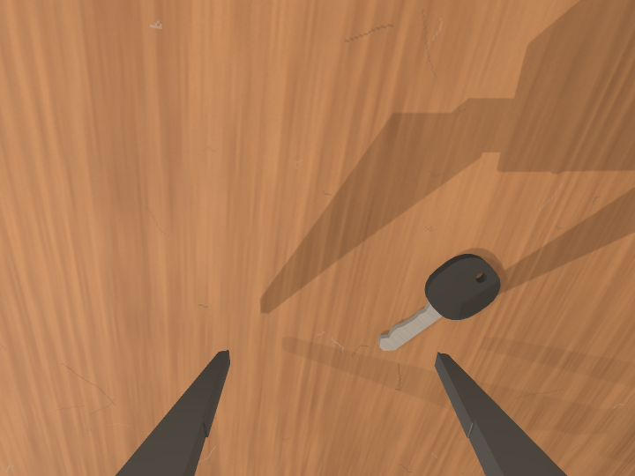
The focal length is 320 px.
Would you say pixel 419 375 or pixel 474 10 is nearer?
pixel 474 10

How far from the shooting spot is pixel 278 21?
0.082 m

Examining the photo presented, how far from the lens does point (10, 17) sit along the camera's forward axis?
0.079 meters

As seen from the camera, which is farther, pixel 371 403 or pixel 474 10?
pixel 371 403

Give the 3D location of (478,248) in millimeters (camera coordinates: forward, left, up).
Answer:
(112, -56, -4)

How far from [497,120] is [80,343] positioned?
0.160 meters

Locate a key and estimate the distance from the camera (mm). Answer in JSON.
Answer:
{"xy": [449, 297], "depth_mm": 116}

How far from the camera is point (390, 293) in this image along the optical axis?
0.387 ft

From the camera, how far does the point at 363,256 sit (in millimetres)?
111

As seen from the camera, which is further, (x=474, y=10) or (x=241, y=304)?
(x=241, y=304)

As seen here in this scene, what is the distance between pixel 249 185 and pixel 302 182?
0.016 m

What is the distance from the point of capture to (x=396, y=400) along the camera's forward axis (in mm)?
141

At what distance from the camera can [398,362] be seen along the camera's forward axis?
13.2 centimetres

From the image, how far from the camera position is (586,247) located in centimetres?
11.4

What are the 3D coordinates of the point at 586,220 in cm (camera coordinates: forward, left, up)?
(11.0, -9.1, 0.6)

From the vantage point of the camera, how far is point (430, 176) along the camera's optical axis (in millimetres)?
101

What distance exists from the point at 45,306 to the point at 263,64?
0.109 m

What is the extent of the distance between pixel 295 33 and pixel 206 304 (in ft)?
0.294
